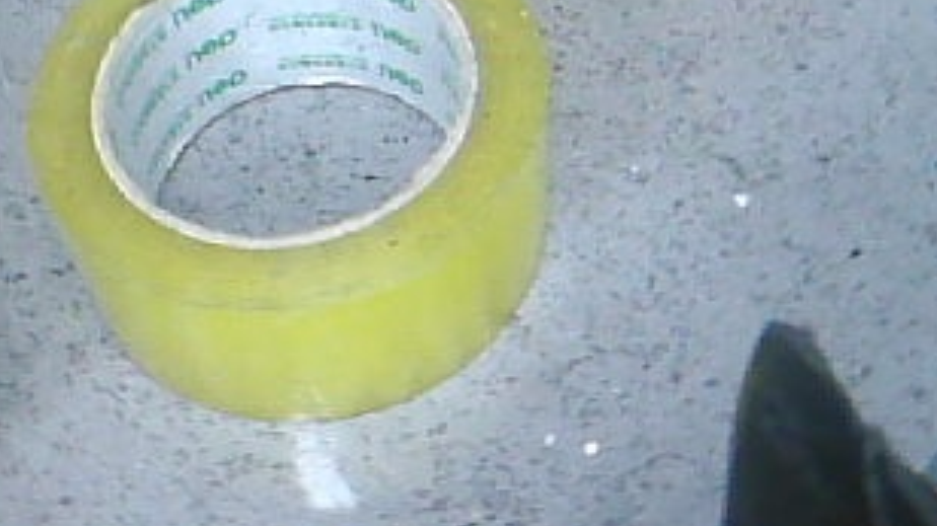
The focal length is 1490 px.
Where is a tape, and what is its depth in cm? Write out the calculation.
Position in the image: (336, 320)
Edge pixels: (34, 159), (546, 159)
Size in pixels = 546 − 34 = 512 px
Real size ≈ 10.5 cm
Depth = focal length × real size / size in pixels = 1490 × 10.5 / 512 = 30.6 cm
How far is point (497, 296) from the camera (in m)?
0.32
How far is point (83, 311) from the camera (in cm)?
34.3
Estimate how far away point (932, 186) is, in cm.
33.8
